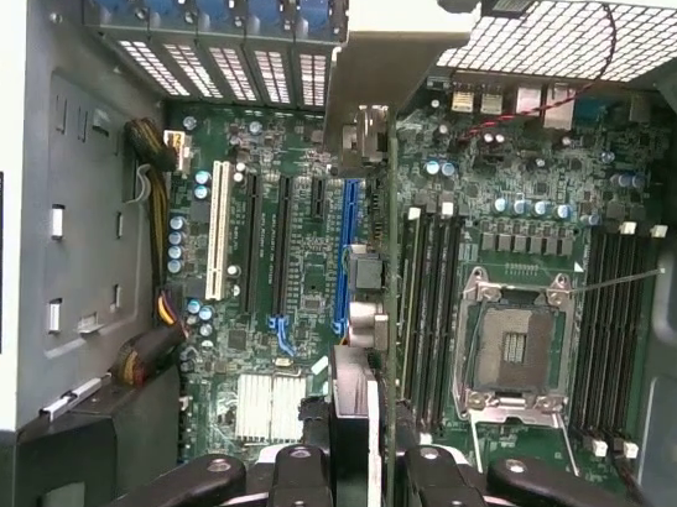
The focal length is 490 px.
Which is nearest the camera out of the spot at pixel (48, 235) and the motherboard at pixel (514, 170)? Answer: Should be the spot at pixel (48, 235).
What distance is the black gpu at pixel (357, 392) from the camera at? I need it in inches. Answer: Looks like 5.0 in.
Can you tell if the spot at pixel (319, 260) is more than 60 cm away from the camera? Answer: no
